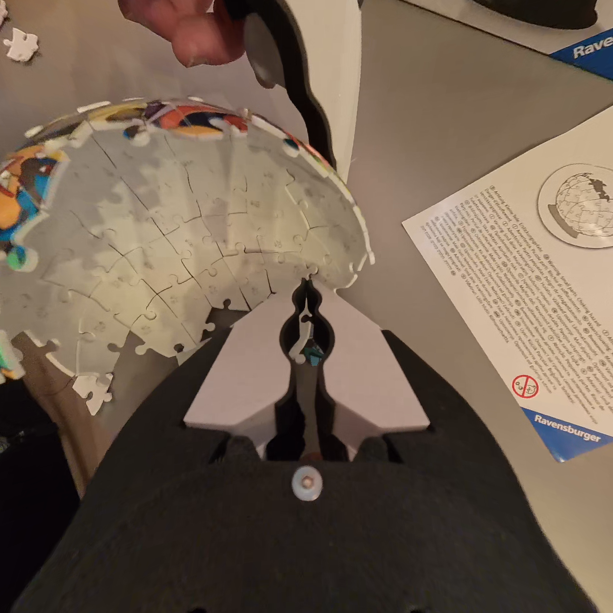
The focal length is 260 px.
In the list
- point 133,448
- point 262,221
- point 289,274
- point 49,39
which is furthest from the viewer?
point 49,39

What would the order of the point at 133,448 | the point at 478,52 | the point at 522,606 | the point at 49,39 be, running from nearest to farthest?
the point at 522,606, the point at 133,448, the point at 478,52, the point at 49,39

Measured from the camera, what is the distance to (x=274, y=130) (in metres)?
0.075

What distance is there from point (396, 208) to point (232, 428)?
152 millimetres

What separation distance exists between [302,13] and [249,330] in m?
0.096

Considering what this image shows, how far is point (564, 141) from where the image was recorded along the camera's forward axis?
14.8cm

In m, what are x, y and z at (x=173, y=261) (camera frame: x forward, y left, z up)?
(0.128, 0.066, 0.022)

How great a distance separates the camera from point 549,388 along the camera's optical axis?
0.438 ft

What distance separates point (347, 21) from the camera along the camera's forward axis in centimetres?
7.8

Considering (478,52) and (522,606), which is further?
(478,52)

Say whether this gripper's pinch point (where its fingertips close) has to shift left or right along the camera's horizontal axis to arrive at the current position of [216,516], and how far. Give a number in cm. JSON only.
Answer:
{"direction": "left", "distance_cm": 1.6}

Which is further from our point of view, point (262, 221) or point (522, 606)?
point (262, 221)

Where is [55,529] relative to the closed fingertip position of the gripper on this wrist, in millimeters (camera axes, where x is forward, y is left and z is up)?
(10, 159, -155)

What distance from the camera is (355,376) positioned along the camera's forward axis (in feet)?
0.253

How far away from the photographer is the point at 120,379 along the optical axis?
0.174 metres

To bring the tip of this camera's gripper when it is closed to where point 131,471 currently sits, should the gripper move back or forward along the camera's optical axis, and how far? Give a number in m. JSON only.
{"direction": "back", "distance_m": 0.098}

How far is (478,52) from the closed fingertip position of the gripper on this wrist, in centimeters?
18.4

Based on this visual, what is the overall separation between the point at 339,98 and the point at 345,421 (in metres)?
0.104

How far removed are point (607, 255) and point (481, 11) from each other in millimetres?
163

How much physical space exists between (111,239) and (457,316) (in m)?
0.172

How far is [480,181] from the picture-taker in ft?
0.503

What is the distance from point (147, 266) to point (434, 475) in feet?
0.440

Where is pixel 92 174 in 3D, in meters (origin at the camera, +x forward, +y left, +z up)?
(0.074, 0.062, 0.038)

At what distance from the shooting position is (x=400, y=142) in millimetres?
165

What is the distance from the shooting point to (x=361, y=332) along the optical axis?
0.094 m

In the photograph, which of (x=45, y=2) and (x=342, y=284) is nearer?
(x=342, y=284)

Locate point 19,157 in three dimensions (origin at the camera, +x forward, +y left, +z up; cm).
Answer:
(6.1, 6.8, 3.6)
